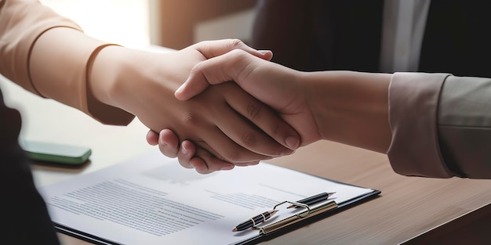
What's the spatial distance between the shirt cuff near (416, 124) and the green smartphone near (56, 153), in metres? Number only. 0.43
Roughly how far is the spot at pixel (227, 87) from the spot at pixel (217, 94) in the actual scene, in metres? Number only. 0.02
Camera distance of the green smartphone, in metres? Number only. 1.25
